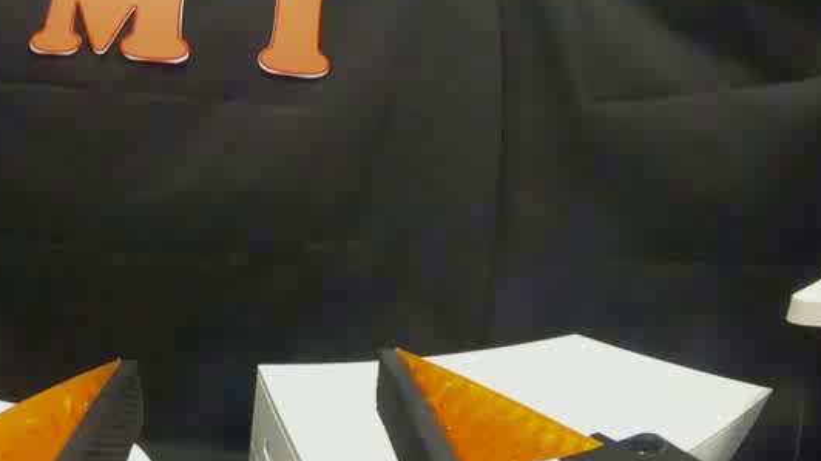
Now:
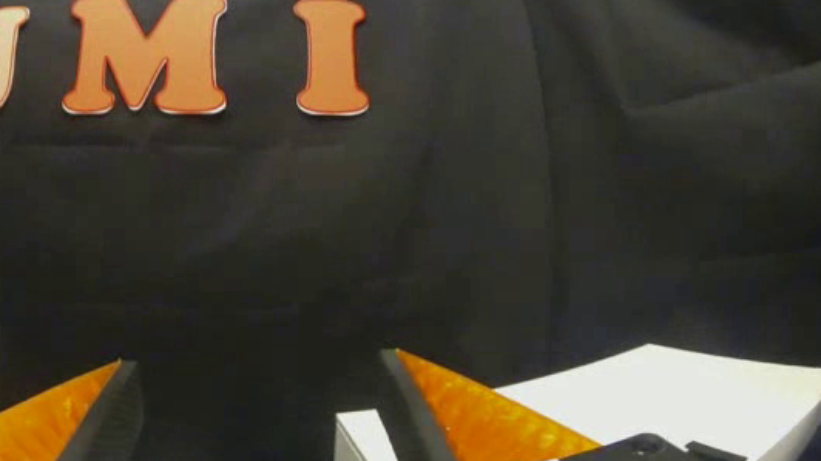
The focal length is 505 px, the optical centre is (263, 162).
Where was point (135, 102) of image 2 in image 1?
[100, 46]
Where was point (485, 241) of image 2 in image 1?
[426, 214]
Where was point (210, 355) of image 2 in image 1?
[147, 301]
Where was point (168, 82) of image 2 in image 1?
[135, 30]
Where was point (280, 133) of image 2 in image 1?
[239, 88]
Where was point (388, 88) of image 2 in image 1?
[349, 55]
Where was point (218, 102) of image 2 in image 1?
[181, 53]
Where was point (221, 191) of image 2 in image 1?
[173, 142]
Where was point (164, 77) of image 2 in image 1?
[131, 25]
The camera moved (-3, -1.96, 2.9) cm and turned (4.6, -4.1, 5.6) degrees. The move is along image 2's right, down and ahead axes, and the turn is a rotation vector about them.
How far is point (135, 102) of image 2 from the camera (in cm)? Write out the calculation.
Match in image 1: (100, 46)
Lens distortion: too large to triangulate
Depth by eye ≈ 113.9 cm
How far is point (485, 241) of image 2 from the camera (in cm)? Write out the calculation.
Match in image 1: (426, 214)
Lens distortion: too large to triangulate
Depth by eye ≈ 113.1 cm
